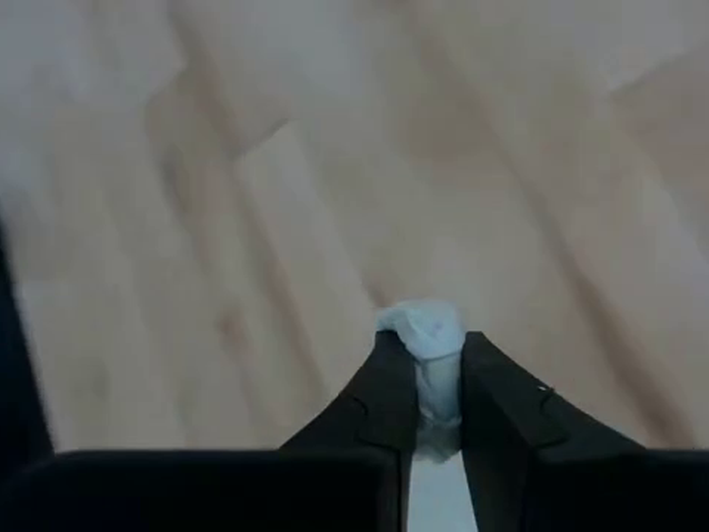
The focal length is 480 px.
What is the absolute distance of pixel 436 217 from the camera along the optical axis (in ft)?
0.756

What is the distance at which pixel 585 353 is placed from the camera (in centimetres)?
19.6

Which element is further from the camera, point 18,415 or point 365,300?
point 18,415

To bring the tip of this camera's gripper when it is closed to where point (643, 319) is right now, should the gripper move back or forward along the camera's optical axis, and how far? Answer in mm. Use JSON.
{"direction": "forward", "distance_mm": 80}

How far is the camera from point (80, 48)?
14.06 inches

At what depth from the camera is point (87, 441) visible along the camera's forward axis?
31.8 cm

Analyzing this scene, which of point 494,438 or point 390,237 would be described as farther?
point 390,237

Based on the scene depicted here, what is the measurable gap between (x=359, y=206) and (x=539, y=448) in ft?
0.657

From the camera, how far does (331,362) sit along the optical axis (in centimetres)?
24.7

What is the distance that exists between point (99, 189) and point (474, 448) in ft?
1.071

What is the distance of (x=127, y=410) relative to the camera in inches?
12.02

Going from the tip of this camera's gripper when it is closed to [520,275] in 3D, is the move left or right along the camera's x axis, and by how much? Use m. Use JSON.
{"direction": "right", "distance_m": 0.056}

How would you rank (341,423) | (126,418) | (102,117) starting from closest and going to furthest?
(341,423) < (126,418) < (102,117)

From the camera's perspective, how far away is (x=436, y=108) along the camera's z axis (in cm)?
23.6

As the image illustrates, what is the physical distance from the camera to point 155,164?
1.032 feet

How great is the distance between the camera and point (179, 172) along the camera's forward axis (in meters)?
0.305

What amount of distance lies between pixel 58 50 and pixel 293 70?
210 mm

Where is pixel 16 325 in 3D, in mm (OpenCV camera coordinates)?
(-239, 43, 357)

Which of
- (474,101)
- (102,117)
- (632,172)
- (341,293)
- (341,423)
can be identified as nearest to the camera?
(341,423)

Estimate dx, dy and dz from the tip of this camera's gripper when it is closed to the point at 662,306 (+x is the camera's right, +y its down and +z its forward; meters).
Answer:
(0.106, -0.003, 0.077)

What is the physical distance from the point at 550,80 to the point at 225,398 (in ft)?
0.770

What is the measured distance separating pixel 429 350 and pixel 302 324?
170 mm

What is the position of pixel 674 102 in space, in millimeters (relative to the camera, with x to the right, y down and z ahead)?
(134, -68, 190)

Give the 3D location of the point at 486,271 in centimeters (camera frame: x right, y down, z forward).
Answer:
(6.1, 0.2, 21.8)

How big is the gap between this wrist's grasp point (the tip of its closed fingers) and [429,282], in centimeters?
12.3

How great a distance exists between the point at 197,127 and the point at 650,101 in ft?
0.812

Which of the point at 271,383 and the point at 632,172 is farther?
the point at 271,383
